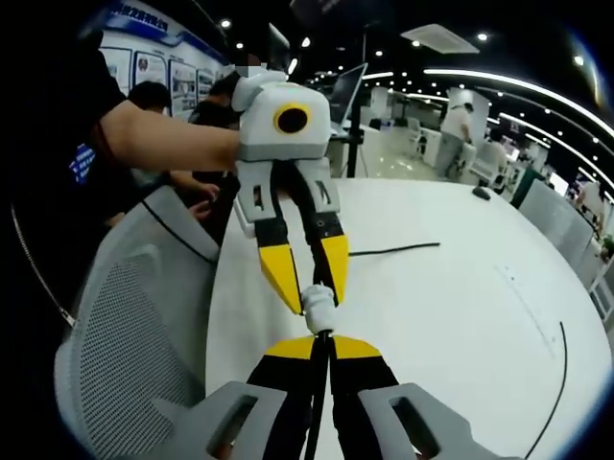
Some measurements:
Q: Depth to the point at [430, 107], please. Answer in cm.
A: Around 408.0 centimetres.
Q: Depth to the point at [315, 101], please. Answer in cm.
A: Around 12.9 centimetres.
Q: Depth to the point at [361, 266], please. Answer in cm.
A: Around 33.9 centimetres.
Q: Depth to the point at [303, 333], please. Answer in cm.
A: Around 23.9 centimetres.
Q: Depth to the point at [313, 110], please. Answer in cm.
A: Around 13.3 centimetres.
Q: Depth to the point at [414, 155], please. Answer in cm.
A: Around 398.0 centimetres.
